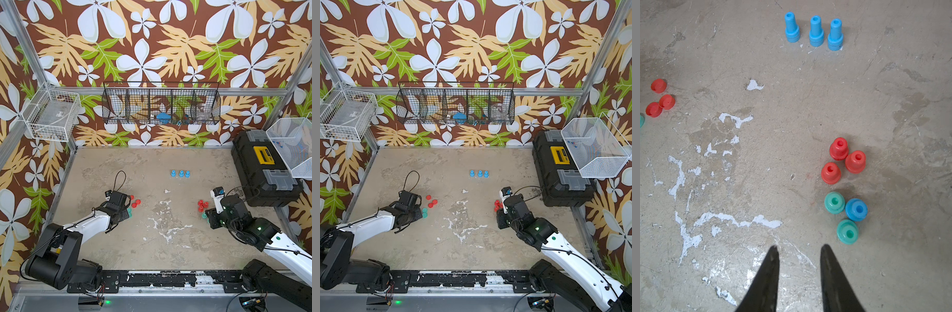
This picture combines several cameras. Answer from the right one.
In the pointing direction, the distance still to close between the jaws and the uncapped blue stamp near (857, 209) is 9.2 cm.
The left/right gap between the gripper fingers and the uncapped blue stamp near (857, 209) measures 6.6 cm right.
